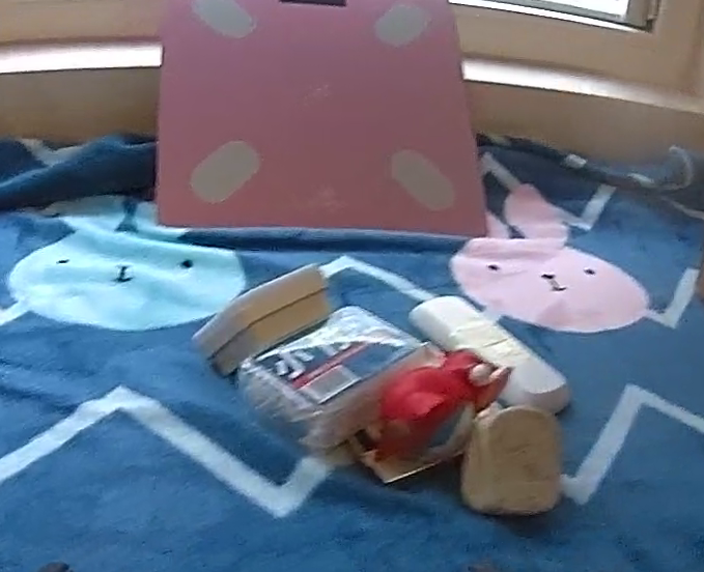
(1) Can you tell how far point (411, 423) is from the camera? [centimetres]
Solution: ~35 centimetres
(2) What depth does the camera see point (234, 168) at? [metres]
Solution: ~0.58 metres
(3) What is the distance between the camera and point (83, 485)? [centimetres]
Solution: ~33 centimetres
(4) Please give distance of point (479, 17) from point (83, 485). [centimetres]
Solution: ~60 centimetres
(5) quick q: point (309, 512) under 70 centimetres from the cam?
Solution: yep
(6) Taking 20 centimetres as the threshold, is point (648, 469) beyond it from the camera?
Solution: yep
